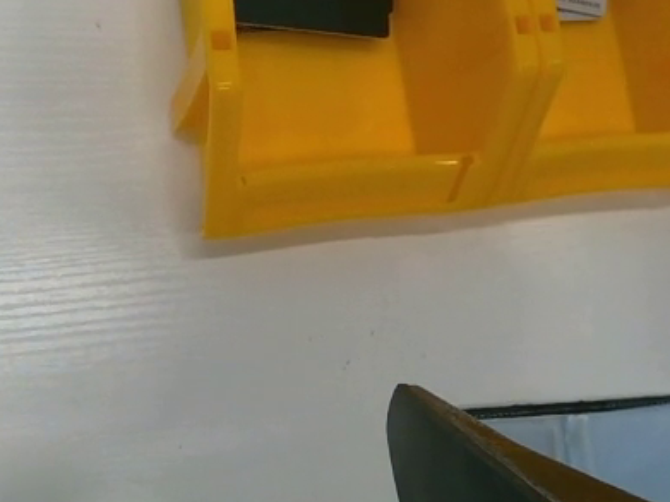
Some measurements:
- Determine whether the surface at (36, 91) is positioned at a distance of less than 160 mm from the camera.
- No.
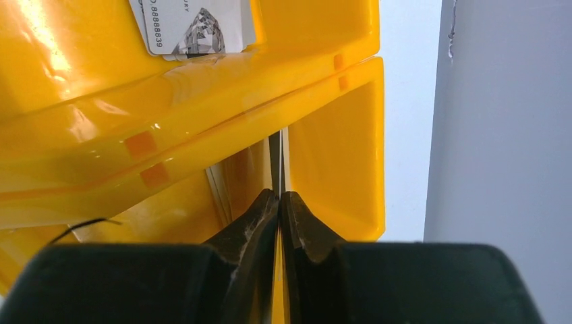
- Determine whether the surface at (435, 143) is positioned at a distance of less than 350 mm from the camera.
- No.
